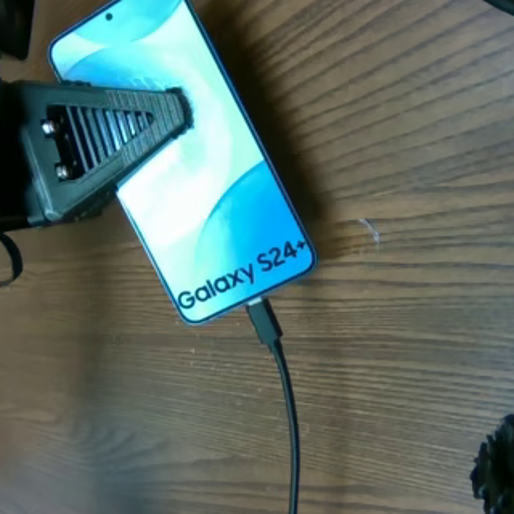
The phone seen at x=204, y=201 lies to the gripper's left.
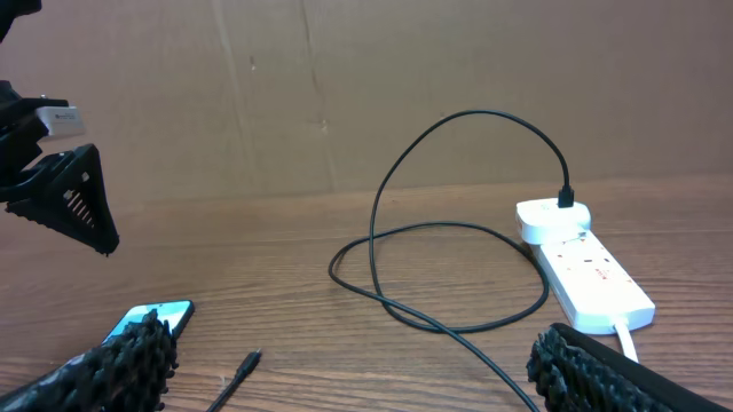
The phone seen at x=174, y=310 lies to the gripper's left.
